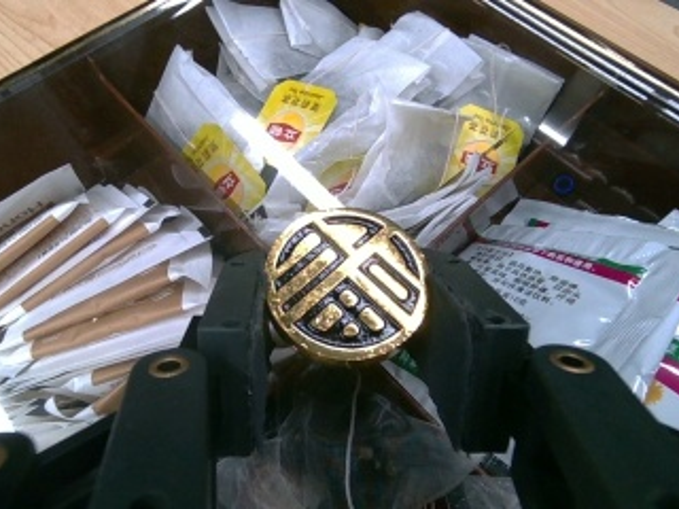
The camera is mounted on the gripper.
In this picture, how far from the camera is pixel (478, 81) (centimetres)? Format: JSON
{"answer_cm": 17.0}
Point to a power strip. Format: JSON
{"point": null}
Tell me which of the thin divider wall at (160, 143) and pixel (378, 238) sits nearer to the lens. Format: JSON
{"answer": "pixel (378, 238)"}
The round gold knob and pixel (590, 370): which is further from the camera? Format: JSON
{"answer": "round gold knob"}
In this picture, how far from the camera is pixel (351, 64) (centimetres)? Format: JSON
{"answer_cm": 16.3}
